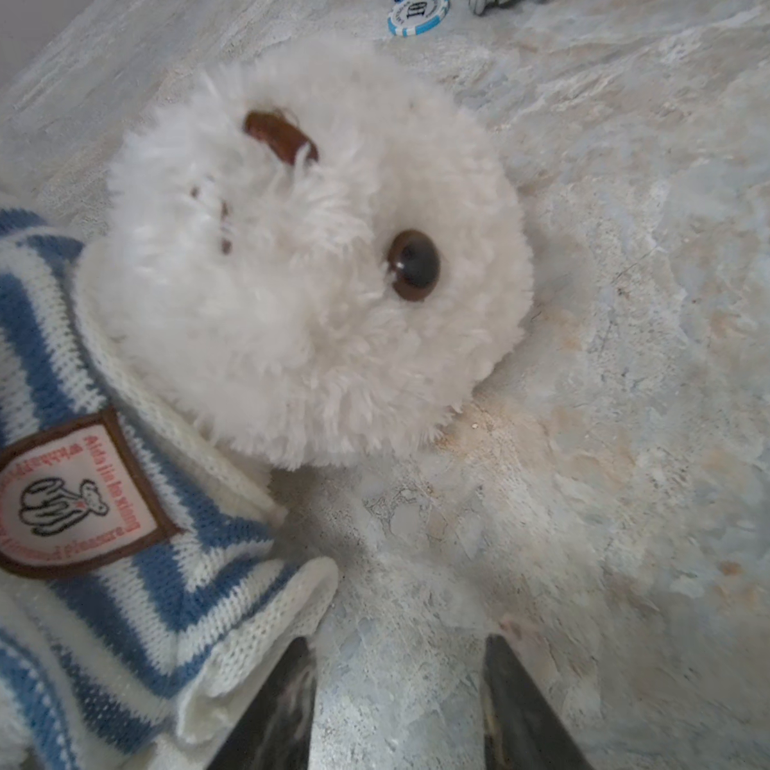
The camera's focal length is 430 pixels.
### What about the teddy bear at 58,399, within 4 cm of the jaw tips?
no

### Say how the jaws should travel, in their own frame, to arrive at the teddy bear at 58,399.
left: 7.4 cm, up: 4.6 cm, forward: 2.9 cm

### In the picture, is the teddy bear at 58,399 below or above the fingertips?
above

